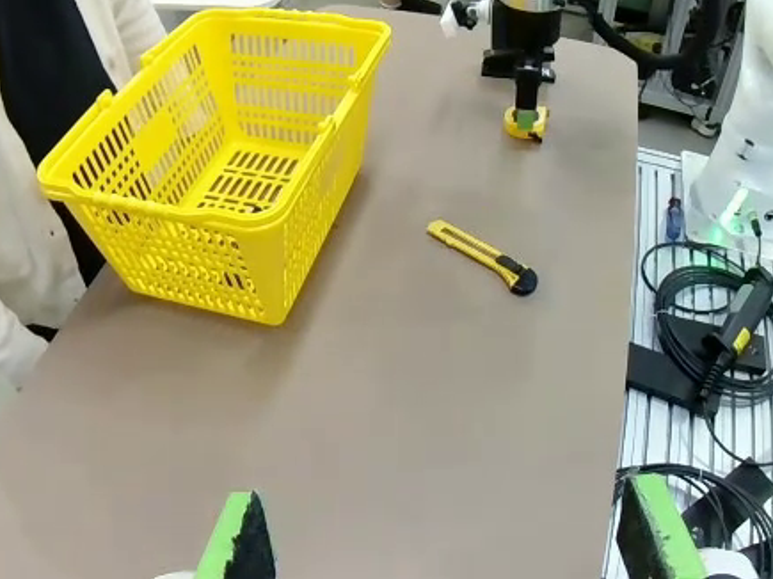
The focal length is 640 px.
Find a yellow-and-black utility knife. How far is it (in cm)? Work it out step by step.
Pixel: (517, 276)
Endpoints: (428, 225), (535, 289)
Apparent size = √((535 - 428)² + (289 - 225)²) = 125 px
Physical size ≈ 14.6 cm
Distance from the camera = focal length × physical size / apparent size = 640 × 14.6 / 125 = 74.8 cm
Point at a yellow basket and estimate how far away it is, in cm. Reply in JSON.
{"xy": [208, 174], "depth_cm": 78.1}
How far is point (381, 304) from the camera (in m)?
0.675
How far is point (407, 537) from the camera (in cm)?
51.9
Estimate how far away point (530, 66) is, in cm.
78.1
